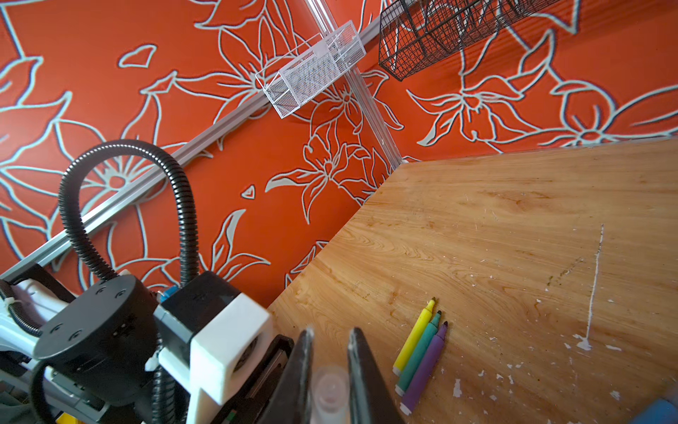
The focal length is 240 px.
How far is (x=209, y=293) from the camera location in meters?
0.117

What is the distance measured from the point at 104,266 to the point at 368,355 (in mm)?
215

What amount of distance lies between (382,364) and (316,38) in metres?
0.811

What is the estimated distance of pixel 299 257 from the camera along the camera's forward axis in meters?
0.751

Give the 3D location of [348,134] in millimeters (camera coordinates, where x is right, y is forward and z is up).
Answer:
(60, 812, 226)

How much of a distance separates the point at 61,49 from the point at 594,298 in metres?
0.955

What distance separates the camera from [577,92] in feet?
1.435

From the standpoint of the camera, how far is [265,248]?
27.37 inches

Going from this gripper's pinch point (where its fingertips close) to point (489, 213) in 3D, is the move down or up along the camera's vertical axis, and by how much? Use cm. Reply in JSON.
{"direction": "up", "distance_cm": 3.5}

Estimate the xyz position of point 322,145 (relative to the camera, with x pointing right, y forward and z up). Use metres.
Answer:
(-0.026, 0.766, 0.181)

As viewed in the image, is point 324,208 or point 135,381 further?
point 324,208

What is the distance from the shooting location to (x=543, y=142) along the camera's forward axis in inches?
20.51

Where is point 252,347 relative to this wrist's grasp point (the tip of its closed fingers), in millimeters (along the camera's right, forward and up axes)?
(-37, 20, -14)

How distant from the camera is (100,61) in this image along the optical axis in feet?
1.648

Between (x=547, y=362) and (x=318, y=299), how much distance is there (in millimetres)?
404

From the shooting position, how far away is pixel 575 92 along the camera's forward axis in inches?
17.29

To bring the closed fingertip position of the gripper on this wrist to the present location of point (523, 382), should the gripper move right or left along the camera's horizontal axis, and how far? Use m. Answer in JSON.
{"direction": "right", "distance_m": 0.211}

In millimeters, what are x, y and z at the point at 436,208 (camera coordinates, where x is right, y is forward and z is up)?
(251, 561, -8)

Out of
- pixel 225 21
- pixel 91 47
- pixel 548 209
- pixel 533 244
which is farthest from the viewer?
pixel 225 21

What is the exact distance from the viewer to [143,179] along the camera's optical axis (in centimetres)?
53.0

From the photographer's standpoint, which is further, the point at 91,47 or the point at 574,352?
the point at 91,47

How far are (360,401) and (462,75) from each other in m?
0.675

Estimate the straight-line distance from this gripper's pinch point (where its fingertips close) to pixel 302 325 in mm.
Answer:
479

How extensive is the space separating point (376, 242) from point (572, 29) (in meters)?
0.505

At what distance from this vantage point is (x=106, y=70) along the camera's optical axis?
0.508 metres

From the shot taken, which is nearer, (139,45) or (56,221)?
(56,221)

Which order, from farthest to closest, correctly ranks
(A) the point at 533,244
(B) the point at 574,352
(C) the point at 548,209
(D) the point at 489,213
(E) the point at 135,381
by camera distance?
(D) the point at 489,213, (C) the point at 548,209, (A) the point at 533,244, (B) the point at 574,352, (E) the point at 135,381
